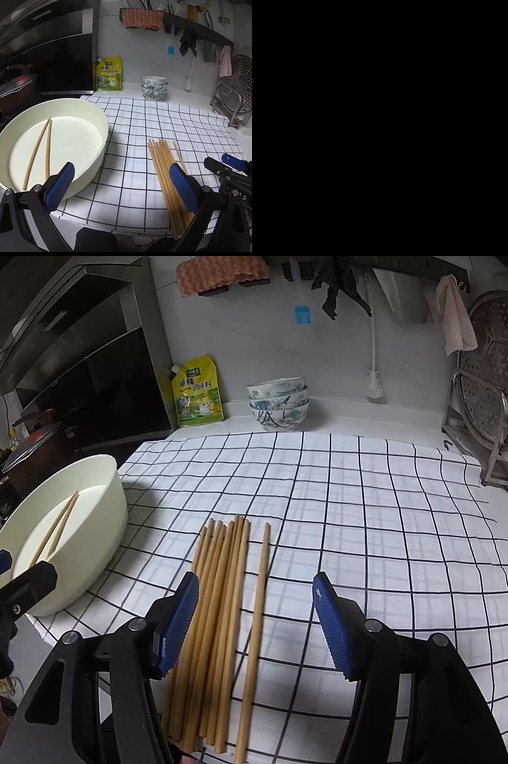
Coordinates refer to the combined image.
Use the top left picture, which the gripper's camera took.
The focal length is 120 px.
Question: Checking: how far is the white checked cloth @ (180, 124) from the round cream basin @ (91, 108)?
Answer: 29.9 centimeters

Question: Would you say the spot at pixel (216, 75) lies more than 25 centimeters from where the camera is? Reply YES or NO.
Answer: YES

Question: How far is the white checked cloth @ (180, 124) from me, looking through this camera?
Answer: 38.8 centimeters

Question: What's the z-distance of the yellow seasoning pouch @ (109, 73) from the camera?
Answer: 54.8 centimeters

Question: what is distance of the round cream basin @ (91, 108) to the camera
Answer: 29.4 centimeters

